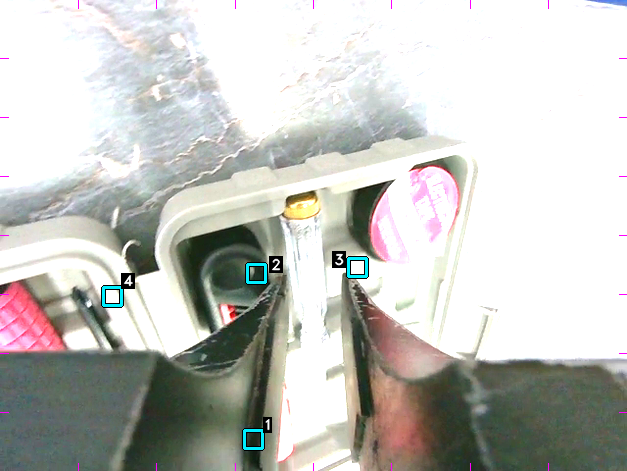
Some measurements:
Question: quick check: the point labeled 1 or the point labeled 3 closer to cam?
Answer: The point labeled 1

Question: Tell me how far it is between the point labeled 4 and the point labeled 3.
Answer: 3.8 inches

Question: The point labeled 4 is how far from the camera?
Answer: 4.5 inches

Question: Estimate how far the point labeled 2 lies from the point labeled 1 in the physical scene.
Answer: 2.8 inches

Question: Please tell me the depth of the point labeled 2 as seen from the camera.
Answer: 5.2 inches

